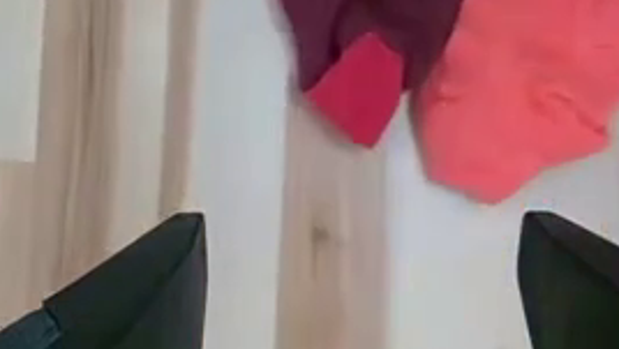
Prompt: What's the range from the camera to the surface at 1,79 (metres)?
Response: 0.26 metres

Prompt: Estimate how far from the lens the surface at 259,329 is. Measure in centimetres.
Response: 27 centimetres

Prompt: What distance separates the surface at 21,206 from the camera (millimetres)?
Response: 260 millimetres

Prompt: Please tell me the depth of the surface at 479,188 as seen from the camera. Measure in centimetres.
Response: 26 centimetres

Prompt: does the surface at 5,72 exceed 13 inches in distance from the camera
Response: No

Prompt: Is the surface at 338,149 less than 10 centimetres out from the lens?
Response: No

